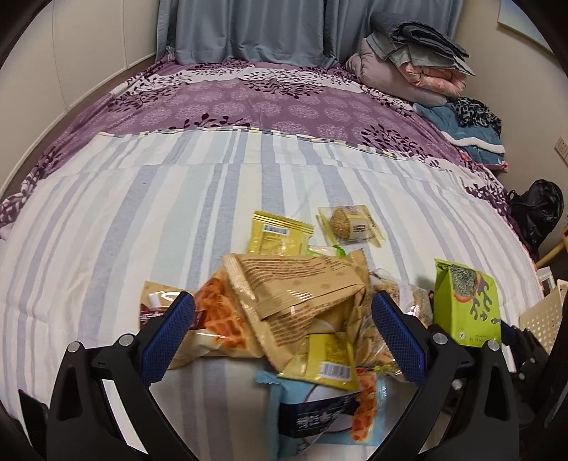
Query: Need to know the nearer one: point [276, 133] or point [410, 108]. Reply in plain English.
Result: Should be point [276, 133].
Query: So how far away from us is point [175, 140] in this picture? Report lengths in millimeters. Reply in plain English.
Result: 413 mm.
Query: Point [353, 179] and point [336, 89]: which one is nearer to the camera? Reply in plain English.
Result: Closer: point [353, 179]
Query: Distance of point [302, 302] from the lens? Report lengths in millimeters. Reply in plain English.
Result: I'd estimate 116 mm.
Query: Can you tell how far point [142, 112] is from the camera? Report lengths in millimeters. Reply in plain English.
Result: It's 507 mm away.
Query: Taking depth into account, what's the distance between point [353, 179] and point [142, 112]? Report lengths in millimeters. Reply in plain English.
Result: 649 mm or so.
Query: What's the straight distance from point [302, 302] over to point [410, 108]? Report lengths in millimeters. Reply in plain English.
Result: Around 1210 mm, point to point.
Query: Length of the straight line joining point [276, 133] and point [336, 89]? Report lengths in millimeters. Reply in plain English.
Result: Looks like 565 mm.
